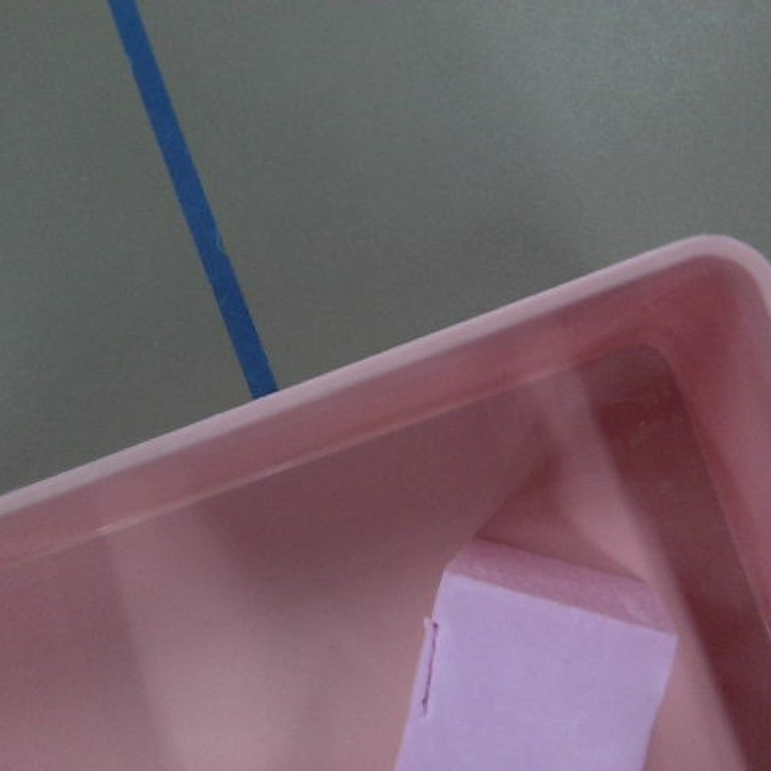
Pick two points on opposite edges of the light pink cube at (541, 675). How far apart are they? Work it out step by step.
Real size ~ 5.7 cm
Endpoints: (423, 651), (660, 701)
Size in the image = sqrt((660 - 423)**2 + (701 - 651)**2) = 242 px
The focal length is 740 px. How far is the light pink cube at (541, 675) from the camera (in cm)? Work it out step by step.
Distance from the camera = focal length * real size / size in the image = 740 * 5.7 / 242 = 17.4 cm
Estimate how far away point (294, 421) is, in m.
0.179
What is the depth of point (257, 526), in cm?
26.2
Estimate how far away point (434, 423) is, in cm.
25.4
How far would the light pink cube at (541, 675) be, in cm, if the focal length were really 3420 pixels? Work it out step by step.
Distance from the camera = focal length * real size / size in the image = 3420 * 5.7 / 242 = 80.6 cm
